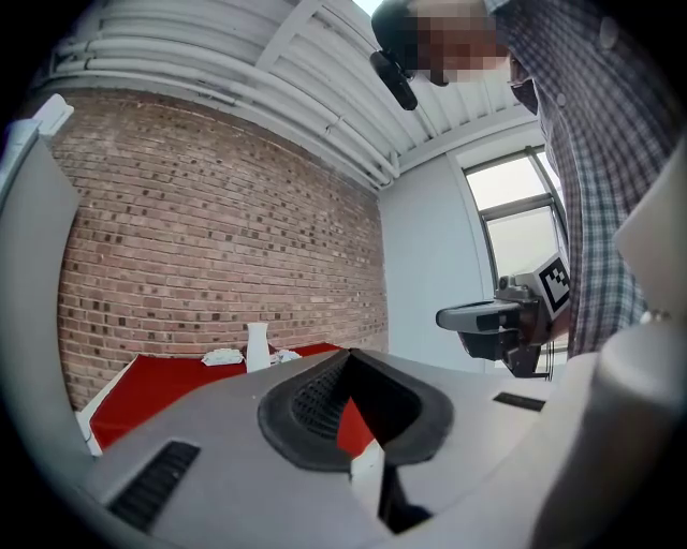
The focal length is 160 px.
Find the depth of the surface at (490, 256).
129.8 centimeters
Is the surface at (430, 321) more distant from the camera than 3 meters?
No
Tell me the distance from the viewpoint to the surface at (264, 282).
98.1 centimeters
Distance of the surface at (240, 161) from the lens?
91.4 centimeters
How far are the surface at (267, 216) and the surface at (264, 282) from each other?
46.9 centimeters
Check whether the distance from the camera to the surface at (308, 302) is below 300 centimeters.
Yes
